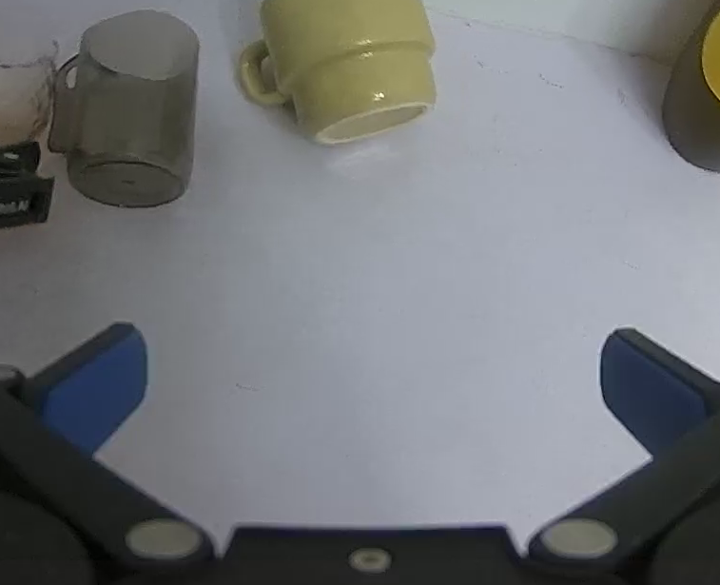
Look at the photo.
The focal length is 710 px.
Operator: The pale yellow mug near (354, 62) — depth?
Robot: approximately 32.7 cm
Operator: What's the camera depth reading for the white table near (450, 234)?
Robot: approximately 38.7 cm
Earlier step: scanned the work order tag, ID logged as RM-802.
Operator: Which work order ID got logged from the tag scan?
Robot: RM-802
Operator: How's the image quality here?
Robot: Dim and slightly soft
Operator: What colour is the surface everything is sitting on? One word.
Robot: White
Operator: camera to the point at (178, 398) distance pls
Robot: approximately 35.5 cm
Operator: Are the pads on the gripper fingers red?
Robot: No, the gripper finger pads are blue.
